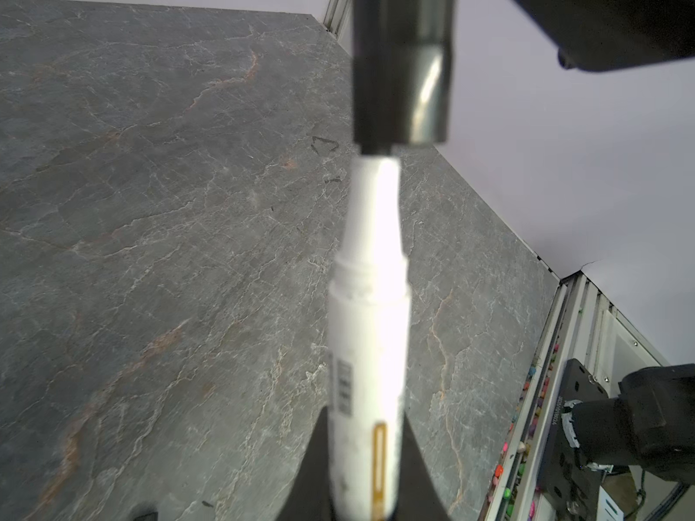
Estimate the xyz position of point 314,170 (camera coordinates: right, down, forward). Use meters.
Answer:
(-0.043, -0.113, 0.395)

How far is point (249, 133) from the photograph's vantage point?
1.245 feet

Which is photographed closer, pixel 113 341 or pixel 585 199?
pixel 113 341

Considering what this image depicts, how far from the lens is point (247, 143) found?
36.9 cm

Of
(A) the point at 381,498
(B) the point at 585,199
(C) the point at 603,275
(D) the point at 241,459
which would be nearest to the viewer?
(A) the point at 381,498

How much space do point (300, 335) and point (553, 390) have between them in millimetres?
348

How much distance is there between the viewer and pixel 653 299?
20.31 inches

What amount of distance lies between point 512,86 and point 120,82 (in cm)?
57.4

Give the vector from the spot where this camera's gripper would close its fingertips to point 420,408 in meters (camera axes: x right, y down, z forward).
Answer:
(0.072, 0.090, 0.203)

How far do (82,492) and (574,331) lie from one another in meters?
0.600

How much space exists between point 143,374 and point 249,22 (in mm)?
532

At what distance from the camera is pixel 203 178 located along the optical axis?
321 millimetres

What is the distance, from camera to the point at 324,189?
38.6cm

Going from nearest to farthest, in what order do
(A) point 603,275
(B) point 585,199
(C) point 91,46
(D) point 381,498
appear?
(D) point 381,498
(C) point 91,46
(B) point 585,199
(A) point 603,275

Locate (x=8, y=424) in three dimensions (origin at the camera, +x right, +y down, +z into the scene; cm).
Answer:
(-20.6, 9.3, 18.6)

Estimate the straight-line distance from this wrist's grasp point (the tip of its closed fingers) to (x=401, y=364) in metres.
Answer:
0.057

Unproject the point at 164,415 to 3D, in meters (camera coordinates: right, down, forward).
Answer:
(-0.132, 0.104, 0.217)

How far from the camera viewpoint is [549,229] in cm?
56.0

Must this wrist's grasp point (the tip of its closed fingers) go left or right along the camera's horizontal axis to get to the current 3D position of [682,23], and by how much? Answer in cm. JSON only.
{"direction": "right", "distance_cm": 6.1}

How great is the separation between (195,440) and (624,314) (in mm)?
728

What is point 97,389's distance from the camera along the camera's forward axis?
8.25 inches

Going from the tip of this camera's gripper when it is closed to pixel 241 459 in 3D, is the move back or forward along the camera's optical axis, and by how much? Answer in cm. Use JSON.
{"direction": "forward", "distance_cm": 12.8}

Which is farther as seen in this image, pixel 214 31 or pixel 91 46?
pixel 214 31

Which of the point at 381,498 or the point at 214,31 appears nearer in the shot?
the point at 381,498

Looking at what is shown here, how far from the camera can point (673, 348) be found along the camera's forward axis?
0.531 metres

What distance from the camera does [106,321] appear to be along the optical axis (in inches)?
9.03

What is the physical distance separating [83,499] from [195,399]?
7.2cm
